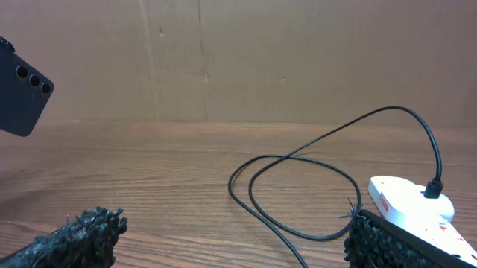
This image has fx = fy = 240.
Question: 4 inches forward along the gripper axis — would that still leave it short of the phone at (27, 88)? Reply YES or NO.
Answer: YES.

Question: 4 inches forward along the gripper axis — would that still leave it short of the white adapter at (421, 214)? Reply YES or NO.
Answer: YES.

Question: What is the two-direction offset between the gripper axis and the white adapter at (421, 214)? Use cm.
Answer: Right 21 centimetres, down 12 centimetres.

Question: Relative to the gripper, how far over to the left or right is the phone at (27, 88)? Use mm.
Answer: Left 237 millimetres.

